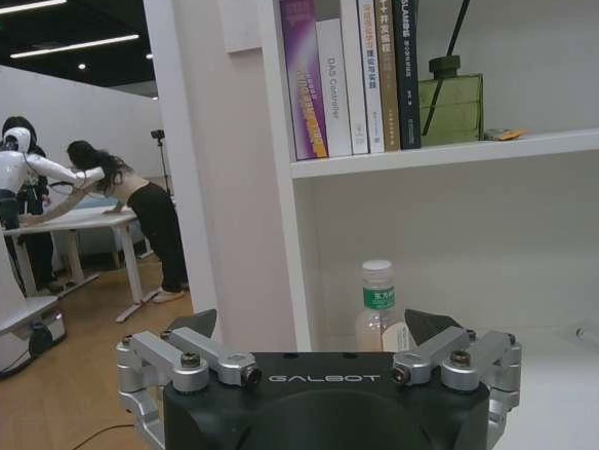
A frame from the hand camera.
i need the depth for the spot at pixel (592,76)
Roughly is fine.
64 cm.
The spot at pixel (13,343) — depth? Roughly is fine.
230 cm.
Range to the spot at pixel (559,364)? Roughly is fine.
62 cm.
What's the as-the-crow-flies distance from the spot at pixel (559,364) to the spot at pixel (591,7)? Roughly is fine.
55 cm.
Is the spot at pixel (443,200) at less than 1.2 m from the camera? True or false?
True.
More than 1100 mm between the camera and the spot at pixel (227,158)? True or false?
False.
